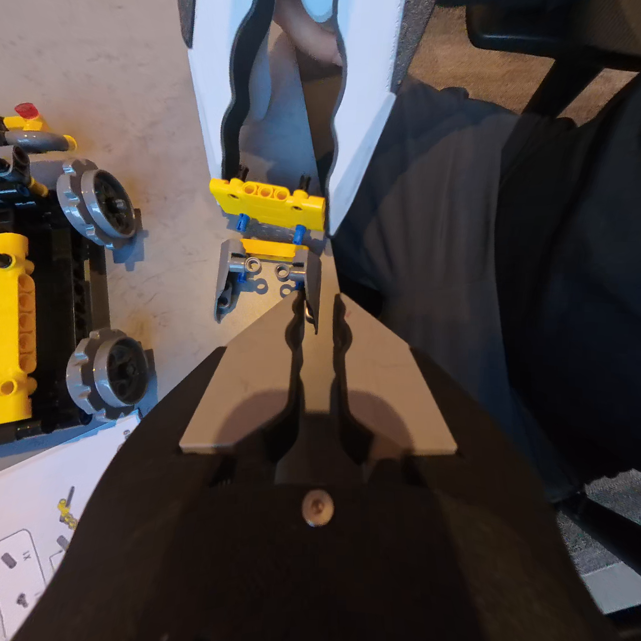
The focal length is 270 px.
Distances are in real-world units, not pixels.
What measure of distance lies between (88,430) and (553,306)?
307mm

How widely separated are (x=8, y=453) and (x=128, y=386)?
0.069m

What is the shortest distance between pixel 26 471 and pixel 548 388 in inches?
13.60

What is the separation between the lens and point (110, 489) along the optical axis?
5.6 centimetres

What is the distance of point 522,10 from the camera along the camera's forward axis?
25.1 centimetres

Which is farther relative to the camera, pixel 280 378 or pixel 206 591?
pixel 280 378

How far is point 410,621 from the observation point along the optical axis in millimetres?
38

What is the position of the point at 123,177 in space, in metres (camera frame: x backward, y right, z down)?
(-0.155, -0.113, -0.083)

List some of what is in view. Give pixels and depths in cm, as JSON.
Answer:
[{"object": "open instruction booklet", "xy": [41, 503], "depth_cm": 12.4}, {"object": "yellow beam", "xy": [267, 204], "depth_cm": 13.0}, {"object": "pale table", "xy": [166, 104], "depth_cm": 16.5}, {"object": "black chair", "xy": [555, 34], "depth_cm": 25.7}]

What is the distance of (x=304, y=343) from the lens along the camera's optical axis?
15.2cm

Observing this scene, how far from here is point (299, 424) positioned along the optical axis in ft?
0.473

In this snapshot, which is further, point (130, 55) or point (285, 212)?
point (130, 55)

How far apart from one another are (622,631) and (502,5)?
496mm

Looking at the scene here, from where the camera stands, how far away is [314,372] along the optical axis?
5.89 inches

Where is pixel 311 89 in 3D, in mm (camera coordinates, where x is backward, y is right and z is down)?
(-185, -6, -159)

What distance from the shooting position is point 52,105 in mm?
156

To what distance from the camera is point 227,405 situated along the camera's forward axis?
0.074 meters
